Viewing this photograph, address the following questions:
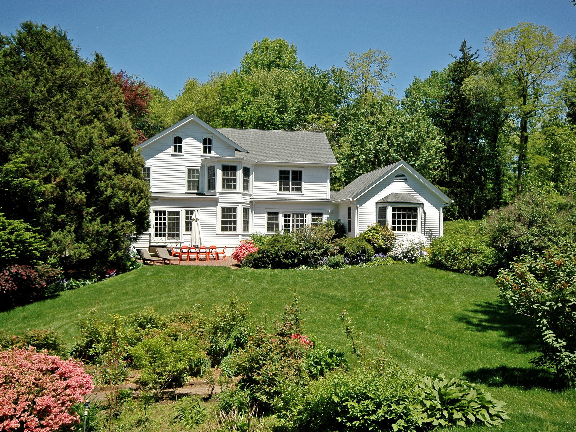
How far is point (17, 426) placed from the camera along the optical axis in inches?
186

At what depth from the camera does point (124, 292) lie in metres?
15.2

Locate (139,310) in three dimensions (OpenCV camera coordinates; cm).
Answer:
(-353, 226, 971)

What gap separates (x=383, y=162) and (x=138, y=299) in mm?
23668

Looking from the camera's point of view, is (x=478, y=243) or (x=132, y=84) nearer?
(x=478, y=243)

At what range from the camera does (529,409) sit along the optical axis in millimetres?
5737

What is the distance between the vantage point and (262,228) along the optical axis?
2558 cm

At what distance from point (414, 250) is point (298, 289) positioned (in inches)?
334

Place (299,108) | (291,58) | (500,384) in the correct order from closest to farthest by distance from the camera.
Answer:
1. (500,384)
2. (299,108)
3. (291,58)

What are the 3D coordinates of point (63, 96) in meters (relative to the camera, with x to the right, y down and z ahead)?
(-9.96, -5.31, 18.14)

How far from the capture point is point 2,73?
647 inches

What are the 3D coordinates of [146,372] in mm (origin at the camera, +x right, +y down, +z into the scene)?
(-2324, 2578, 6685)

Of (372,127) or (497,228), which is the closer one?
(497,228)

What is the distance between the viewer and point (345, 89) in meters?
42.8

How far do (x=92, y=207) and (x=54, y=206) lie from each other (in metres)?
1.39

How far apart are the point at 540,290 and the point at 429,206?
57.9 ft

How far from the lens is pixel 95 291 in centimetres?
1528

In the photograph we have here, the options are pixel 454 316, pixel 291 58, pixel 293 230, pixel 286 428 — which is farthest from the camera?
pixel 291 58

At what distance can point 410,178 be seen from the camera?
2335 cm

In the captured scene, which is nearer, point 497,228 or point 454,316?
point 454,316

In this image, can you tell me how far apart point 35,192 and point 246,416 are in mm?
12858

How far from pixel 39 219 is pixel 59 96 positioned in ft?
20.2

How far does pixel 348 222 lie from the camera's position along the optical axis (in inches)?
980
